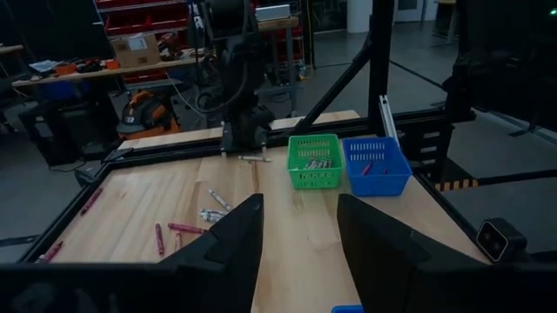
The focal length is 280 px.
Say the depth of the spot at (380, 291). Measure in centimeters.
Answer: approx. 7.3 centimeters
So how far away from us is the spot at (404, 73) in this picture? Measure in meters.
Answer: approx. 3.824 meters
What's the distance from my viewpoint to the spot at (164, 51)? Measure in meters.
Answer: approx. 2.627 meters
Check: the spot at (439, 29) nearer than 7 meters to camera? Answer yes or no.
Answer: yes
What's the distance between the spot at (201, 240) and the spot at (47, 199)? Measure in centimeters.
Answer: approx. 284.9 centimeters
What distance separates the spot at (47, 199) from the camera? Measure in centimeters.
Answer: approx. 222.3 centimeters
